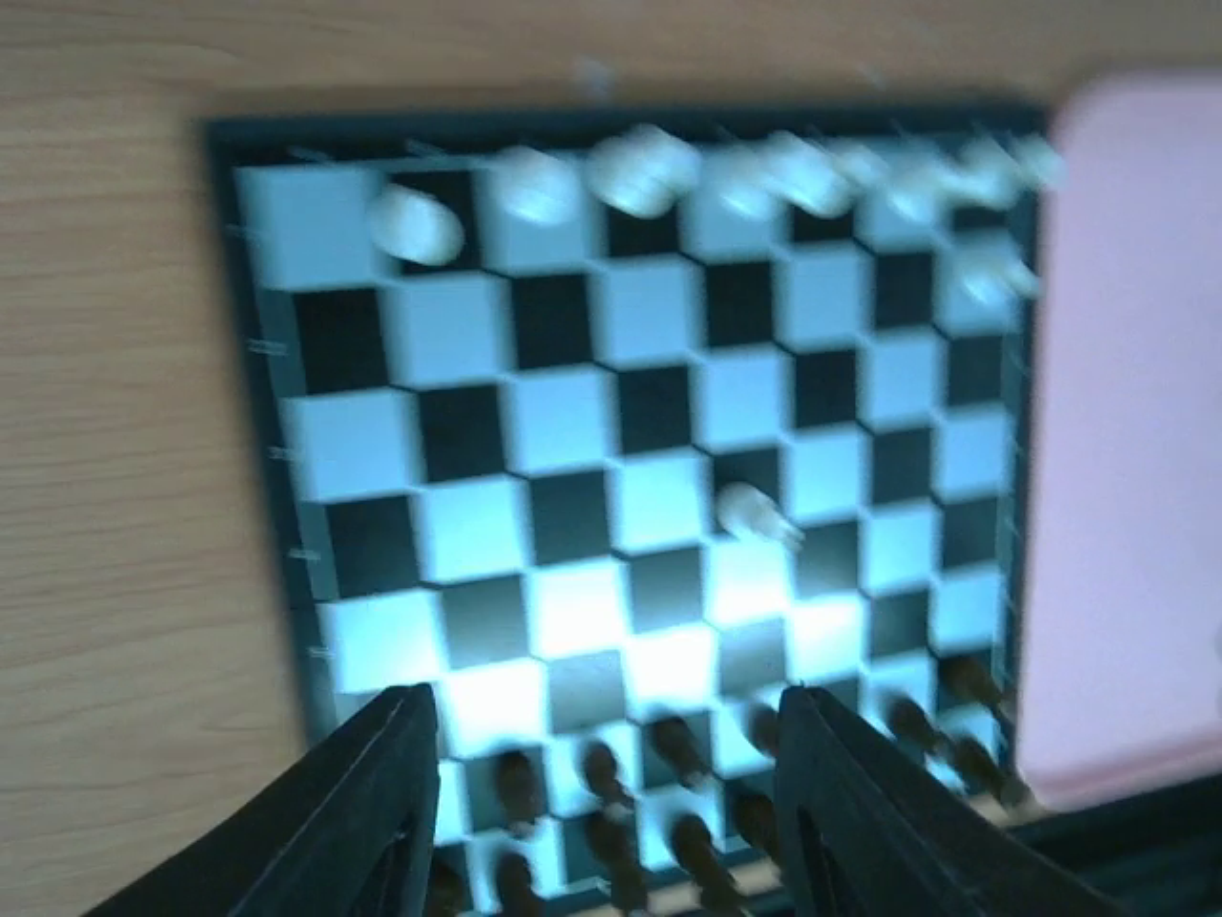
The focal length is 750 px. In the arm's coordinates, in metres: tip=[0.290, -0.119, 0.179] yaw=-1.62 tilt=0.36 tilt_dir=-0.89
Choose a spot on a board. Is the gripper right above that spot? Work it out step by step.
Board: at (503, 434)
Spot straight below the gripper: (481, 482)
Gap right in the picture ≈ 0.007 m
Gap up in the picture ≈ 0.015 m
Picture right, in the arm's axes = (cos(yaw), sin(yaw)) = (cos(-1.62), sin(-1.62)) = (-0.049, -0.999)
Picture up, in the arm's axes = (-sin(yaw), cos(yaw)) = (0.999, -0.049)
Move = gap right × picture right + gap up × picture up = 0.007 × (-0.049, -0.999) + 0.015 × (0.999, -0.049) = (0.015, -0.008) m
Goal = tip + move = (0.290, -0.119) + (0.015, -0.008) = (0.305, -0.127) m
Distance to move = √(0.015² + (-0.008)²) = 0.017 m
Lined up (within 0.02 m)? 0.017 < 0.02, so yes
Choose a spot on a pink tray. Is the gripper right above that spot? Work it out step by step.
Pink tray: at (1121, 619)
Spot straight below the gripper: (481, 482)
Gap right in the picture ≈ 0.292 m
Gap up in the picture ≈ -0.084 m
Picture right, in the arm's axes = (cos(yaw), sin(yaw)) = (cos(-1.62), sin(-1.62)) = (-0.049, -0.999)
Picture up, in the arm's axes = (-sin(yaw), cos(yaw)) = (0.999, -0.049)
Move = gap right × picture right + gap up × picture up = 0.292 × (-0.049, -0.999) + (-0.084) × (0.999, -0.049) = (-0.098, -0.288) m
Goal = tip + move = (0.290, -0.119) + (-0.098, -0.288) = (0.192, -0.407) m
Distance to move = √((-0.098)² + (-0.288)²) = 0.304 m
Lined up (within 0.02 m)? 0.304 ≥ 0.02, so no
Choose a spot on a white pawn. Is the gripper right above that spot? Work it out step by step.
White pawn: at (749, 514)
Spot straight below the gripper: (481, 482)
Gap right in the picture ≈ 0.093 m
Gap up in the picture ≈ -0.016 m
Picture right, in the arm's axes = (cos(yaw), sin(yaw)) = (cos(-1.62), sin(-1.62)) = (-0.049, -0.999)
Picture up, in the arm's axes = (-sin(yaw), cos(yaw)) = (0.999, -0.049)
Move = gap right × picture right + gap up × picture up = 0.093 × (-0.049, -0.999) + (-0.016) × (0.999, -0.049) = (-0.021, -0.092) m
Goal = tip + move = (0.290, -0.119) + (-0.021, -0.092) = (0.269, -0.211) m
Distance to move = √((-0.021)² + (-0.092)²) = 0.094 m
Lined up (within 0.02 m)? 0.094 ≥ 0.02, so no
